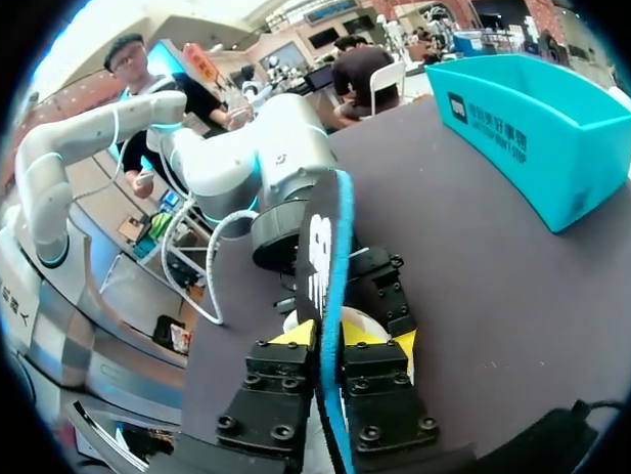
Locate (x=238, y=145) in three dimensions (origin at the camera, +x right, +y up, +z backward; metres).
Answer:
(-0.104, 0.122, -0.259)

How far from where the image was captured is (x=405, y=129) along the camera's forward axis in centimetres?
43.9

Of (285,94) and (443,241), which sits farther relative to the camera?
(285,94)

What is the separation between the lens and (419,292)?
0.682 ft

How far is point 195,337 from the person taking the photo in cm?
37.2

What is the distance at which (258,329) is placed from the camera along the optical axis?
29.9cm

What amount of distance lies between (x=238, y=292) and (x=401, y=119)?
0.576 m

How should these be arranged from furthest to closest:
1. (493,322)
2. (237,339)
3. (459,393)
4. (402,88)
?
1. (402,88)
2. (237,339)
3. (493,322)
4. (459,393)

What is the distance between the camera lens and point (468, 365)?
0.430 ft

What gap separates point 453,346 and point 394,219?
19.0cm

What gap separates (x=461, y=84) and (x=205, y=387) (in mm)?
656

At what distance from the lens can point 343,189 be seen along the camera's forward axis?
0.098 m

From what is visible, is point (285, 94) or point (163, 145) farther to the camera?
point (163, 145)

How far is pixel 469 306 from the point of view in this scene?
16.5 cm

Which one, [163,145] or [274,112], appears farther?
[163,145]

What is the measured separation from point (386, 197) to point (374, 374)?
0.988 feet

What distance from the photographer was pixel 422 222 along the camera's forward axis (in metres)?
0.261

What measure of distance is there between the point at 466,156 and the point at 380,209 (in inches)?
7.45

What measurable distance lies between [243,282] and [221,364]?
0.540 ft

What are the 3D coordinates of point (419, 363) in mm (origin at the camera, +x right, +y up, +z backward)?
(97, -120, -161)

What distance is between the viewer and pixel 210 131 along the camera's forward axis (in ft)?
2.403

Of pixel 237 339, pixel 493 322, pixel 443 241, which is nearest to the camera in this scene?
pixel 493 322

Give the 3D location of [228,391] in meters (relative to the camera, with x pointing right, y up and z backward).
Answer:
(-0.137, -0.233, -0.246)
